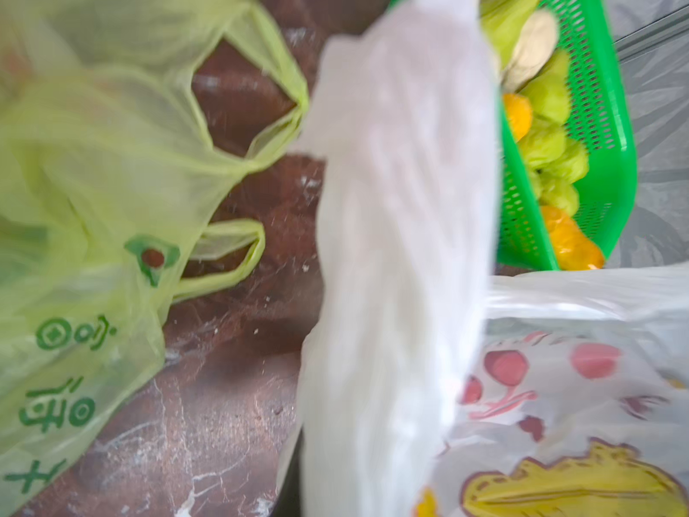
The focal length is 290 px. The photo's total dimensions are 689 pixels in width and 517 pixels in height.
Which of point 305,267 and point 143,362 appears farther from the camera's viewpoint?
point 305,267

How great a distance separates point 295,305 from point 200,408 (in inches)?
3.94

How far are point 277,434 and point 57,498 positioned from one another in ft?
0.45

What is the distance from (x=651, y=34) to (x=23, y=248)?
37.30 inches

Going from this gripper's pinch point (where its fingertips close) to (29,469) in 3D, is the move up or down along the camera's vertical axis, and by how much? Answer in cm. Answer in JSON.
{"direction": "down", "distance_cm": 4.3}

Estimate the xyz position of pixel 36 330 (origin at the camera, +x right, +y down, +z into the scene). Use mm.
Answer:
(-158, 35, 139)

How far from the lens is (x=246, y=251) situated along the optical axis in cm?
22.1

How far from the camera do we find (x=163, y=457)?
19.4cm

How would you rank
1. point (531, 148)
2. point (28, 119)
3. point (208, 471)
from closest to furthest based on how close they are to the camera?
point (28, 119)
point (208, 471)
point (531, 148)

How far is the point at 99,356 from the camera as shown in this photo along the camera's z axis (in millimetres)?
151

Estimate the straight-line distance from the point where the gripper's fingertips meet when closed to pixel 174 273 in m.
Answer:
0.13

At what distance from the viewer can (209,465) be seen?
0.21 metres

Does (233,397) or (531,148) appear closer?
(233,397)

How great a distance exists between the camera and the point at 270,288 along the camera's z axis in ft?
0.78

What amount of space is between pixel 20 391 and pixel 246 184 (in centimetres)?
17.0

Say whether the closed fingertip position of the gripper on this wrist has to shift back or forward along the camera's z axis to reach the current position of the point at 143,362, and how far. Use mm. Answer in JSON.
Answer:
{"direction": "forward", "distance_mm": 64}

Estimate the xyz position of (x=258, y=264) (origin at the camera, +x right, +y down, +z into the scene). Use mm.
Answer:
(-70, 5, 231)

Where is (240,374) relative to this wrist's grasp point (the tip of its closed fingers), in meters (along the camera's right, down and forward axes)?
(-0.076, 0.035, 0.127)

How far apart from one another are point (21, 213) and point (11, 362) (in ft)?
0.23

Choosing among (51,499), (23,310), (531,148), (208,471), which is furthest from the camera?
(531,148)

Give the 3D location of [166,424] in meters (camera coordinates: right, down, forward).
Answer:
(-0.124, 0.109, 0.195)

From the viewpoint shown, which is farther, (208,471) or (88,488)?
(208,471)

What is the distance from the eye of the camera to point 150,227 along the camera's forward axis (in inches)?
5.92

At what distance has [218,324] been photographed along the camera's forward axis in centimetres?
21.4

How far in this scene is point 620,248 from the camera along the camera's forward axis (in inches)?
24.78

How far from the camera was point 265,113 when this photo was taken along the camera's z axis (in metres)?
0.24

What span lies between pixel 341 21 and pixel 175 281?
0.889 feet
